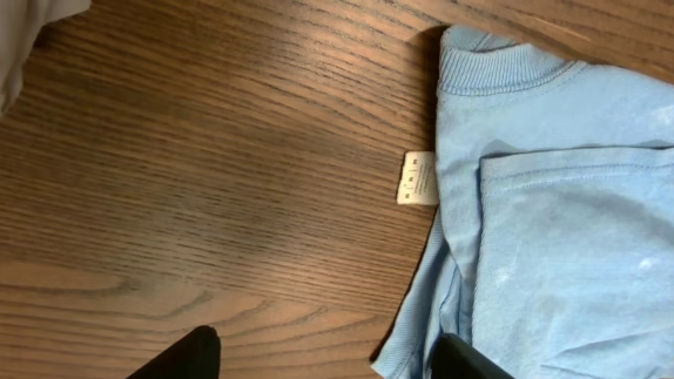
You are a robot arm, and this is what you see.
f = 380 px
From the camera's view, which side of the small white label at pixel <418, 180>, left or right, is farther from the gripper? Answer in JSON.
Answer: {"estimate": "right"}
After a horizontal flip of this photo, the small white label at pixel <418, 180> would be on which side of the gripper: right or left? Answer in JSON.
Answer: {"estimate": "left"}
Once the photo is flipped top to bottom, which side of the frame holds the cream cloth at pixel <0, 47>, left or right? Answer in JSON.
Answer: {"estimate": "left"}
